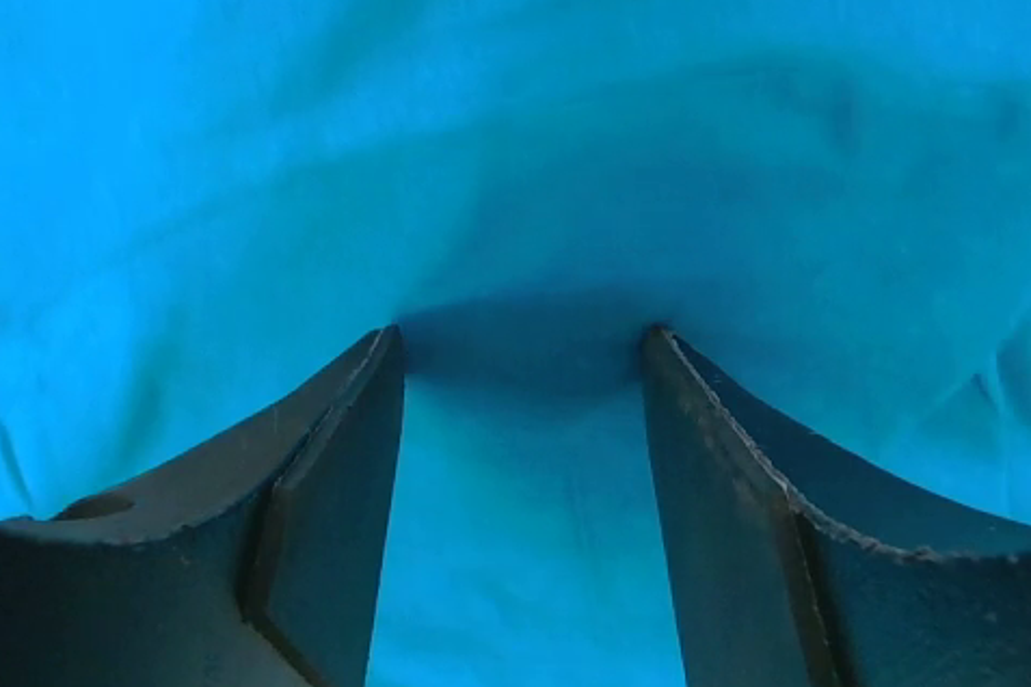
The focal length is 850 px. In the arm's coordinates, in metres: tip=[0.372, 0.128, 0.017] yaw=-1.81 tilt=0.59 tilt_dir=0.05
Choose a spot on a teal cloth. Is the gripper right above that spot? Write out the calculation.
Teal cloth: pixel (249, 39)
Where the gripper would land: (528, 336)
Error right in the picture ≈ -0.047 m
Error up in the picture ≈ 0.052 m
Picture right, in the arm's axes = (cos(yaw), sin(yaw)) = (cos(-1.81), sin(-1.81)) = (-0.237, -0.972)
Picture up, in the arm's axes = (-sin(yaw), cos(yaw)) = (0.972, -0.237)
Move = error right · picture right + error up · picture up = -0.047 · (-0.237, -0.972) + 0.052 · (0.972, -0.237) = (0.062, 0.033) m
Target = tip + move = (0.372, 0.128) + (0.062, 0.033) = (0.434, 0.161) m
Length of the move = √(0.062² + 0.033²) = 0.070 m
Lined up (within 0.02 m)? 0.070 ≥ 0.02, so no
